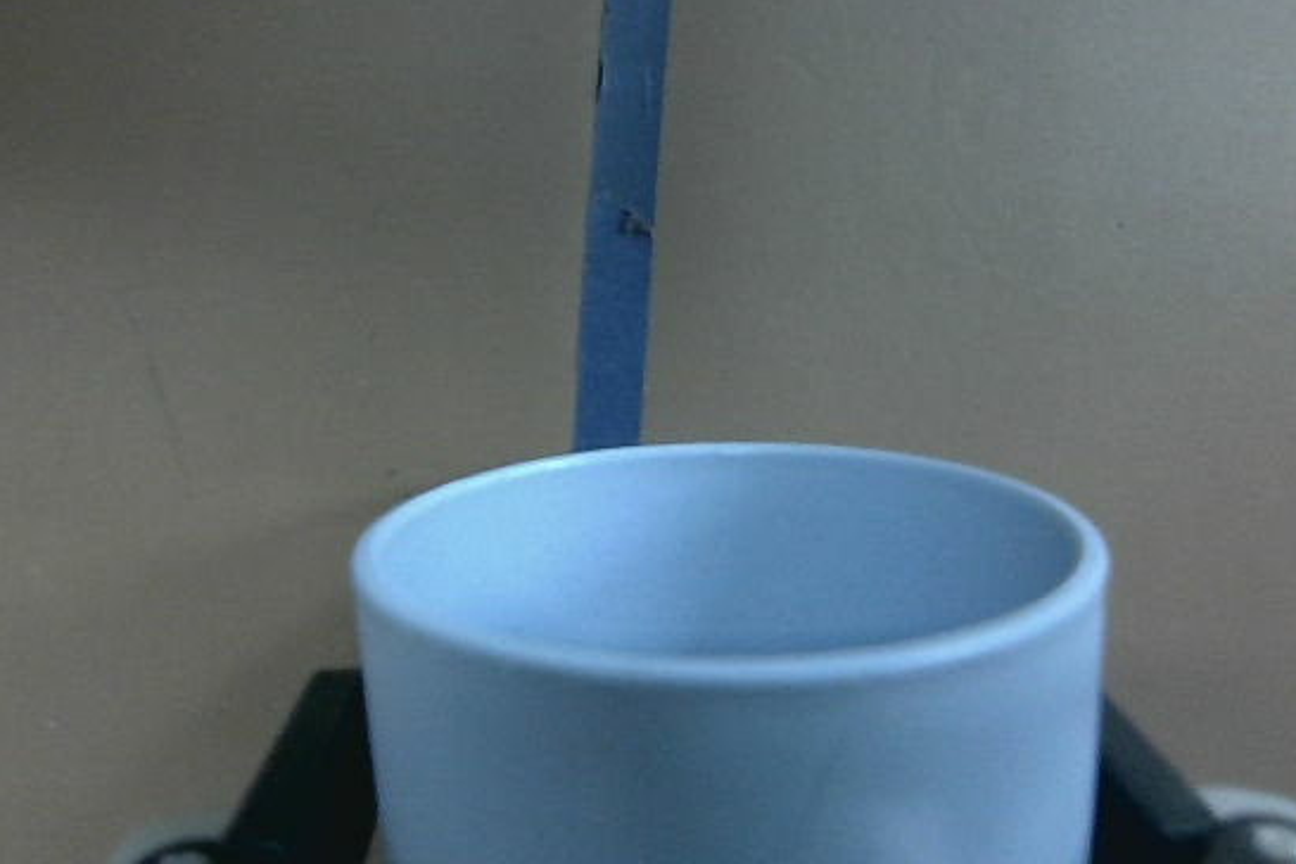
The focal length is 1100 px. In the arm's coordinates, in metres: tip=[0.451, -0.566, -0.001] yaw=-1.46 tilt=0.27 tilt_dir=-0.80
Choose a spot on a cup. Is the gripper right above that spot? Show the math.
Cup: at (798, 720)
Going straight down, the gripper lands at: (678, 684)
Error right in the picture ≈ -0.005 m (measured in the arm's xy plane; from this camera angle, the point appears right of the landing spot)
Error up in the picture ≈ 0.016 m (measured in the arm's xy plane; from this camera angle, the point appears below the landing spot)
Picture right, in the arm's axes = (cos(yaw), sin(yaw)) = (cos(-1.46), sin(-1.46)) = (0.111, -0.994)
Picture up, in the arm's axes = (-sin(yaw), cos(yaw)) = (0.994, 0.111)
Move = error right × picture right + error up × picture up = -0.005 × (0.111, -0.994) + 0.016 × (0.994, 0.111) = (0.015, 0.007) m
Target = tip + move = (0.451, -0.566) + (0.015, 0.007) = (0.466, -0.559) m
Distance to move = √(0.015² + 0.007²) = 0.017 m
Lined up (within 0.02 m)? 0.017 < 0.02, so yes
